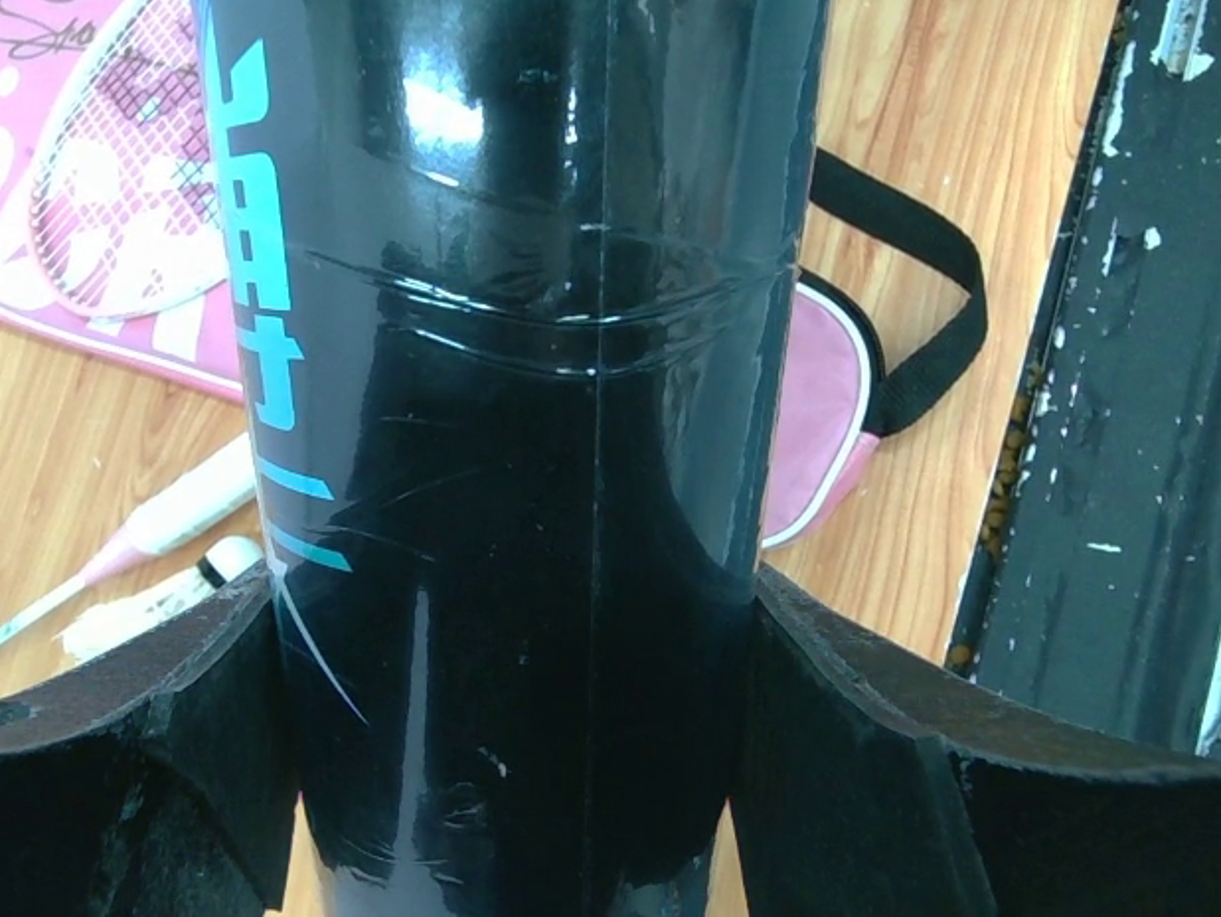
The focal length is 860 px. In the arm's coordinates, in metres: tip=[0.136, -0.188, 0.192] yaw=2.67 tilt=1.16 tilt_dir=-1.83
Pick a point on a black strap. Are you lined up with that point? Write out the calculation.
Black strap: at (854, 196)
Spot straight below the gripper: (521, 550)
Gap right in the image ≈ 0.053 m
Gap up in the image ≈ 0.148 m
Image right, in the arm's axes = (cos(yaw), sin(yaw)) = (cos(2.67), sin(2.67)) = (-0.891, 0.454)
Image up, in the arm's axes = (-sin(yaw), cos(yaw)) = (-0.454, -0.891)
Move = gap right · image right + gap up · image up = 0.053 · (-0.891, 0.454) + 0.148 · (-0.454, -0.891) = (-0.114, -0.108) m
New position = tip + move = (0.136, -0.188) + (-0.114, -0.108) = (0.022, -0.296) m
Length of the move = √((-0.114)² + (-0.108)²) = 0.157 m
Lined up (within 0.02 m)? 0.157 ≥ 0.02, so no
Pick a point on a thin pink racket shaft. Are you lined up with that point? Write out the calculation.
Thin pink racket shaft: at (74, 585)
Spot straight below the gripper: (521, 550)
Gap right in the image ≈ -0.310 m
Gap up in the image ≈ 0.008 m, after correcting for the viewing angle (in raw pixels, the point is below the landing spot)
Image right, in the arm's axes = (cos(yaw), sin(yaw)) = (cos(2.67), sin(2.67)) = (-0.891, 0.454)
Image up, in the arm's axes = (-sin(yaw), cos(yaw)) = (-0.454, -0.891)
Move = gap right · image right + gap up · image up = -0.310 · (-0.891, 0.454) + 0.008 · (-0.454, -0.891) = (0.273, -0.148) m
New position = tip + move = (0.136, -0.188) + (0.273, -0.148) = (0.409, -0.336) m
Length of the move = √(0.273² + (-0.148)²) = 0.311 m
Lined up (within 0.02 m)? 0.311 ≥ 0.02, so no
